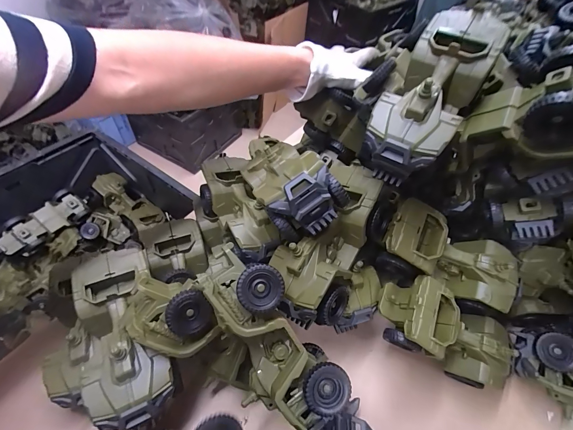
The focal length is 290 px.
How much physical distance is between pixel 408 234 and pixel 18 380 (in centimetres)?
51.0

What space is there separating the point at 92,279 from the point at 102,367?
10.0 centimetres

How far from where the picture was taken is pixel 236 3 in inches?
61.60

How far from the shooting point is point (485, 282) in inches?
13.60

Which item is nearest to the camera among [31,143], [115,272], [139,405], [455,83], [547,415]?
[139,405]

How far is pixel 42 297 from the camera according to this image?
2.194ft

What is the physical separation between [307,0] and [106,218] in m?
1.44

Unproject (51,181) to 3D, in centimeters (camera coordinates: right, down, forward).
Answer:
(-55.9, -7.9, 69.6)

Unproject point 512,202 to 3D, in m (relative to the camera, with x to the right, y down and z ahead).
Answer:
(0.278, -0.016, 0.360)

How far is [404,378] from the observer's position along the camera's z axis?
0.41m

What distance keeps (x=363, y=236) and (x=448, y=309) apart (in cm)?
14.2

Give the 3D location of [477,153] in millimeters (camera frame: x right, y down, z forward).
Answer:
(224, -72, 343)

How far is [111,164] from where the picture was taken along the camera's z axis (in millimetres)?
781

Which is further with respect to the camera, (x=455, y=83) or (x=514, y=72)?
(x=514, y=72)

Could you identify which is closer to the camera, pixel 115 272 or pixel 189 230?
pixel 115 272

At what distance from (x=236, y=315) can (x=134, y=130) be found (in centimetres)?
152.3

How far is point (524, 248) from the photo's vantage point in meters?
0.38

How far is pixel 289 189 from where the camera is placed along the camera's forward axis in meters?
0.28

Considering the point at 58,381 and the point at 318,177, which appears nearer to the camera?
the point at 318,177

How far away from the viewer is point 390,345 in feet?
1.39

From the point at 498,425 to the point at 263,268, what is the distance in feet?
1.25

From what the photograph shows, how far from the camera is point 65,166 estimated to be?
0.70m

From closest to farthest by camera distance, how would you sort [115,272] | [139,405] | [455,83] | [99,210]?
[139,405]
[455,83]
[115,272]
[99,210]
